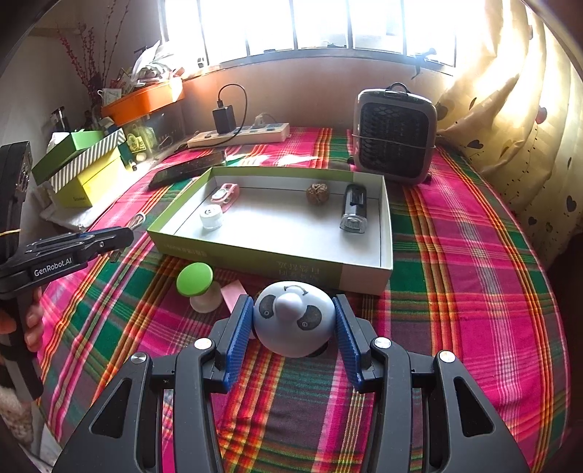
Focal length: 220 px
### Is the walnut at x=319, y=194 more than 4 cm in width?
Nope.

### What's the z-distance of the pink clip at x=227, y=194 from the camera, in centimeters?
I'd estimate 27.2 cm.

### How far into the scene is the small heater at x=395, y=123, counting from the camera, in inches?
Roughly 9.3 in from the viewpoint.

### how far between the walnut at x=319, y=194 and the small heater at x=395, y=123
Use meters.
0.145 m

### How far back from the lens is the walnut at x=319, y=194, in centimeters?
I'd estimate 25.0 cm.

